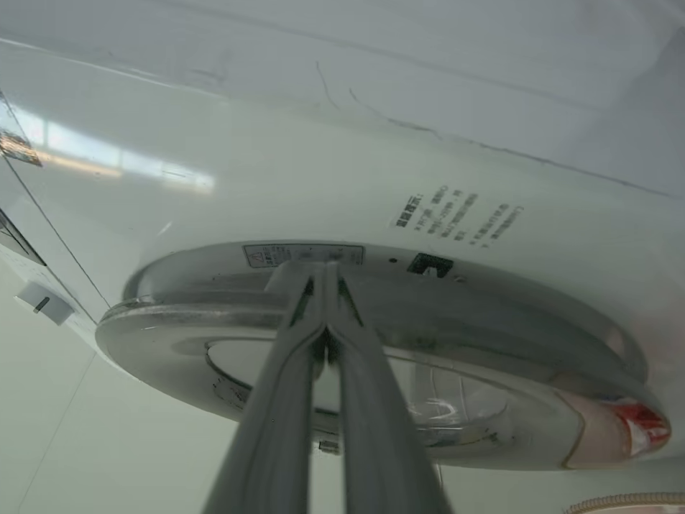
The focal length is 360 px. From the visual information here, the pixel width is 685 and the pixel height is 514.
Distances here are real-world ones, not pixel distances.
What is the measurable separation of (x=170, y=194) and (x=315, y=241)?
7.5 cm

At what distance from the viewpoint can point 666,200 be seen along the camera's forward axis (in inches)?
5.52

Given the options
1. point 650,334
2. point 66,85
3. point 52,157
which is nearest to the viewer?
point 66,85

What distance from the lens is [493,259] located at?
17.8cm

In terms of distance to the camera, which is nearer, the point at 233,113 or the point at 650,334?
the point at 233,113

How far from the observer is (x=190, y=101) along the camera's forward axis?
0.413 feet

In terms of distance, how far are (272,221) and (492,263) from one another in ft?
0.365

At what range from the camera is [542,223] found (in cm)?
15.5

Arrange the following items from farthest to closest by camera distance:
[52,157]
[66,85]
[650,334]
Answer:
[650,334] > [52,157] > [66,85]

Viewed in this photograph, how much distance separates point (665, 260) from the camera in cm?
16.6

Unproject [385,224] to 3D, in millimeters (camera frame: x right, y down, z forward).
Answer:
(20, -15, 167)

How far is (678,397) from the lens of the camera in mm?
286

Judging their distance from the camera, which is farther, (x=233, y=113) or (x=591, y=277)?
(x=591, y=277)

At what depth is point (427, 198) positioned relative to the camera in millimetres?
151

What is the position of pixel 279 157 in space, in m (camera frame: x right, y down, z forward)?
(-0.026, -0.041, 0.142)

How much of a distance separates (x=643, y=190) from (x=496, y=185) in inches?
2.17

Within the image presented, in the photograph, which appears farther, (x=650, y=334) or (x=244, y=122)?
(x=650, y=334)

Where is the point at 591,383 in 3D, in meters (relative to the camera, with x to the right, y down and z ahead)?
(0.110, 0.056, 0.160)

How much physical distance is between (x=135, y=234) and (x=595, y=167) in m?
0.224

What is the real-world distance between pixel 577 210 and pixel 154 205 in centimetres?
19.4

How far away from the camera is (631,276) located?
177 millimetres

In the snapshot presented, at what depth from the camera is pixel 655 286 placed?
7.15 inches

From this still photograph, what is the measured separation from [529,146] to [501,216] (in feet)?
0.113
